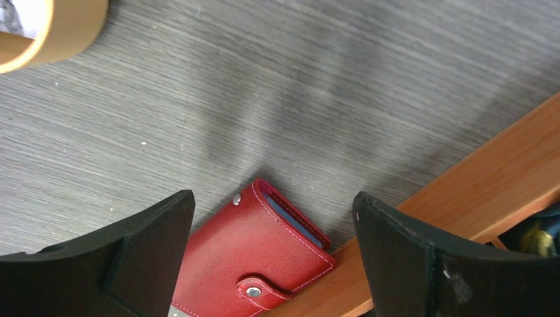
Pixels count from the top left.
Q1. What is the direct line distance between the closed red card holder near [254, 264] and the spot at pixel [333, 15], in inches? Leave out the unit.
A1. 5.8

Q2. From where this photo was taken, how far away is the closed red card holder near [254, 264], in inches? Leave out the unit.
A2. 7.1

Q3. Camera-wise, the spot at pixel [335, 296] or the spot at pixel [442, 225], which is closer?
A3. spot at pixel [442, 225]

